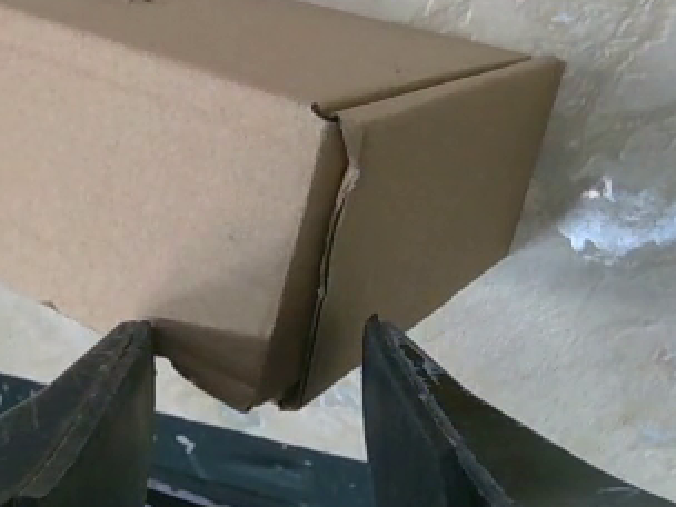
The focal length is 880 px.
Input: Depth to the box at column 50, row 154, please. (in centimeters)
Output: 15.3 centimeters
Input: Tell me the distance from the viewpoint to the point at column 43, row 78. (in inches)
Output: 6.0 inches
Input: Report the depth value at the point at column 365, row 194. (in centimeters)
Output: 13.8 centimeters
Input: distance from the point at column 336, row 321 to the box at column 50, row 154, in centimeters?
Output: 5.9 centimeters
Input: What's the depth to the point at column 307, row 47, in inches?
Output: 6.7 inches
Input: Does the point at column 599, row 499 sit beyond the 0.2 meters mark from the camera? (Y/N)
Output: N
